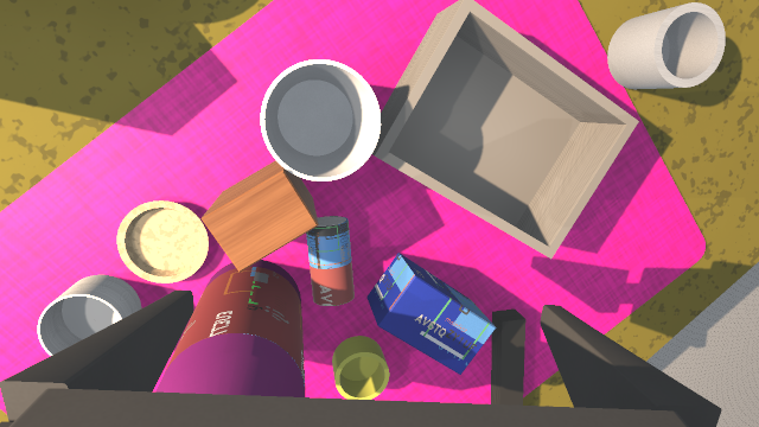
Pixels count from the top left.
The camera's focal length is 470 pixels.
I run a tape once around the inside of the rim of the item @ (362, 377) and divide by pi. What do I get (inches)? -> 1.2
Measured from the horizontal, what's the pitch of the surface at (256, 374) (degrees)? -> 62
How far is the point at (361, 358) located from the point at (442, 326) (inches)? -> 2.9
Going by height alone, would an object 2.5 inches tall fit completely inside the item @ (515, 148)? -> No
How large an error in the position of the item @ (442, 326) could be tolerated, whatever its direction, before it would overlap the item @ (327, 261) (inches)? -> 0.5
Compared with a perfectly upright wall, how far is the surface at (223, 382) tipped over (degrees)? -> 28
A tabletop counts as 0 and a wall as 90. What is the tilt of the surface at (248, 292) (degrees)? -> 90
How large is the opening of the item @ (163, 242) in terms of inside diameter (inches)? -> 1.6
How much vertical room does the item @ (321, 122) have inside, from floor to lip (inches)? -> 2.4
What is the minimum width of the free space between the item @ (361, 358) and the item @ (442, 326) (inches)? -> 0.9
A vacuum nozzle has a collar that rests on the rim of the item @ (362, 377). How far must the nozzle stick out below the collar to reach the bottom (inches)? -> 0.8
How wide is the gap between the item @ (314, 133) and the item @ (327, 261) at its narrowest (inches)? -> 1.4
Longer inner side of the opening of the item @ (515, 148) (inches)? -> 4.4
